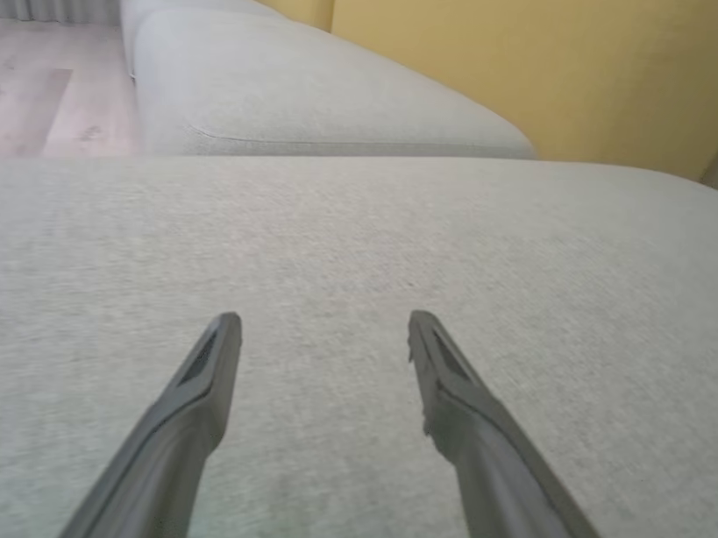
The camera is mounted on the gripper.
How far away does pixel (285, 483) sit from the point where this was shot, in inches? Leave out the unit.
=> 4.4
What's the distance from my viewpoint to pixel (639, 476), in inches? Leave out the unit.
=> 5.5
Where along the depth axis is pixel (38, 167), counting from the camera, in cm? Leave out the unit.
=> 24.3
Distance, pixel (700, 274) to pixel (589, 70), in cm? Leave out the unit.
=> 51.6
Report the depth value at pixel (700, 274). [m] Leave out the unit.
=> 0.267
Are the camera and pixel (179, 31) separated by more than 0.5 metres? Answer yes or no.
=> Yes.
